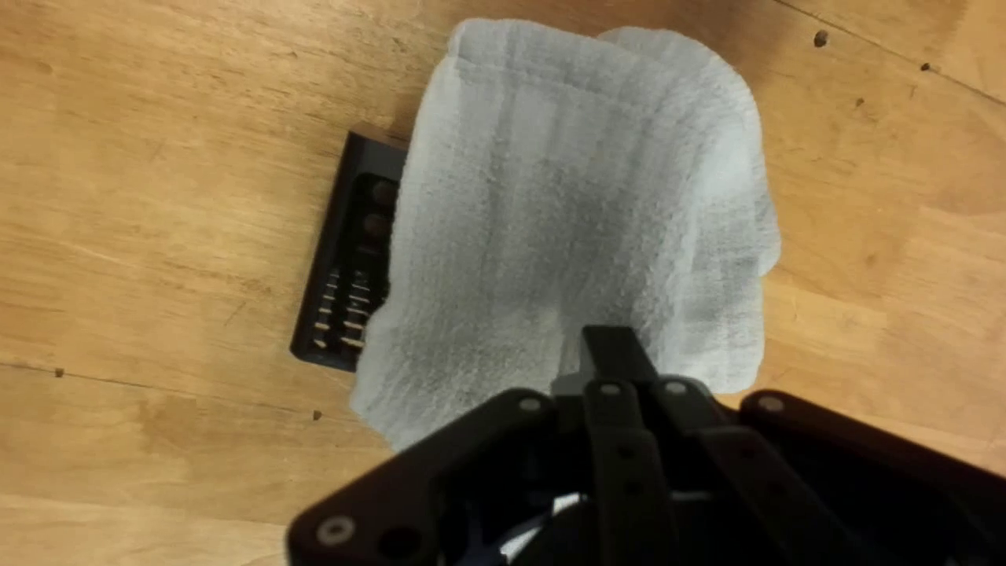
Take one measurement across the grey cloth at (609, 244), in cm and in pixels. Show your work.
Real size ≈ 12.7 cm
Edges: (393, 230), (778, 255)
Size in the image = sqrt((778 - 393)^2 + (255 - 230)^2) = 386 px
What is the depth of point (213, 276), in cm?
30.9
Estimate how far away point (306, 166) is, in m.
0.303
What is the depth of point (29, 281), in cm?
29.2
